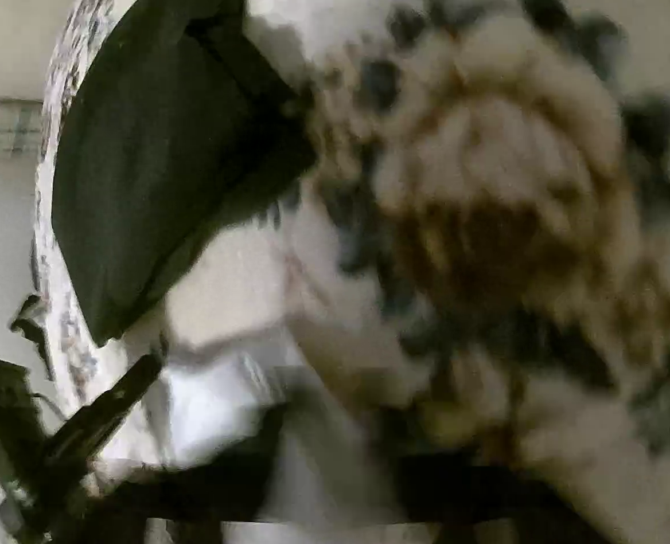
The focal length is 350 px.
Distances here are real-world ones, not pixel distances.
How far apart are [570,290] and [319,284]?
11.1 cm

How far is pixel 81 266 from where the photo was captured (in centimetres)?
25.7

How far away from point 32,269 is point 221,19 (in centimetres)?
189.8

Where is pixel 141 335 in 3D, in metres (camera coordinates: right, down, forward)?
(-0.170, 0.054, 0.271)

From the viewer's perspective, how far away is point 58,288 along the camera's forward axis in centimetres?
48.3

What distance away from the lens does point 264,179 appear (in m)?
0.167

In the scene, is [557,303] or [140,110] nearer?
[557,303]

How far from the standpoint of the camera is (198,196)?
0.539ft

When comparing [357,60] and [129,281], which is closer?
[357,60]

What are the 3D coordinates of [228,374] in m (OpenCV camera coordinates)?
(-0.063, 0.060, 0.194)

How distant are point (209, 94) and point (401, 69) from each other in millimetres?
89

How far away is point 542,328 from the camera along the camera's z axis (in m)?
0.112

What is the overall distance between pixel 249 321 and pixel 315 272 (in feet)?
0.174

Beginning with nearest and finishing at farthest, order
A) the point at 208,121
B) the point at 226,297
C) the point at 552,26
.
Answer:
1. the point at 552,26
2. the point at 208,121
3. the point at 226,297

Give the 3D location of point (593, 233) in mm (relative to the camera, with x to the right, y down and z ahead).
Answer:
(91, -15, 99)

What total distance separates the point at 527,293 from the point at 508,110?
0.069m

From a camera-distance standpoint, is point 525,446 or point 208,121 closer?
point 525,446

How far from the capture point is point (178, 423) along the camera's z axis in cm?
23.1

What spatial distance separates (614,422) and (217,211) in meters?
0.205

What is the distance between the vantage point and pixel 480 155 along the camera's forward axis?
4.77 inches

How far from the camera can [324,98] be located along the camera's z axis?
0.160 meters

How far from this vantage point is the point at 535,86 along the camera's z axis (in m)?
0.103

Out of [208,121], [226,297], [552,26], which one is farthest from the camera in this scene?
[226,297]
